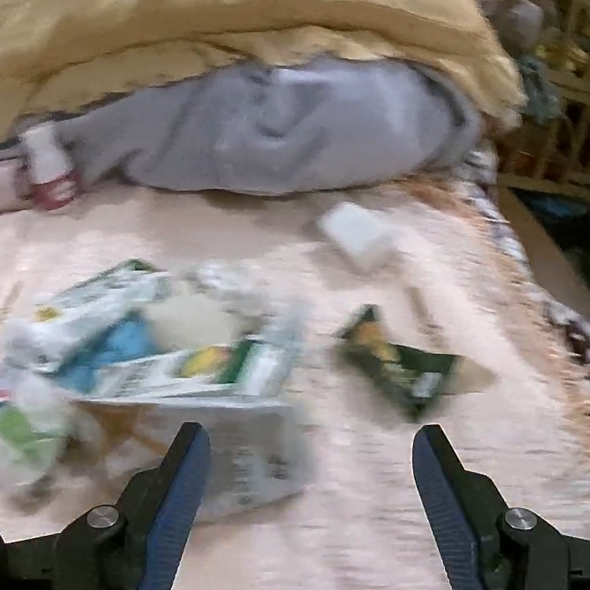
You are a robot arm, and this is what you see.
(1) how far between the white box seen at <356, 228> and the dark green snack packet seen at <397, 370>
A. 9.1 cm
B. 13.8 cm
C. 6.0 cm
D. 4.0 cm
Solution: B
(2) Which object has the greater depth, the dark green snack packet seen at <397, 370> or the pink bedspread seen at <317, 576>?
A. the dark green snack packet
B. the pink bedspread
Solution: A
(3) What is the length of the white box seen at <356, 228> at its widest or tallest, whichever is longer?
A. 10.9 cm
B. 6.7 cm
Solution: B
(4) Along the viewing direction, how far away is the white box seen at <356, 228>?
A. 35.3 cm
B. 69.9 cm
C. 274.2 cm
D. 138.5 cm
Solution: A
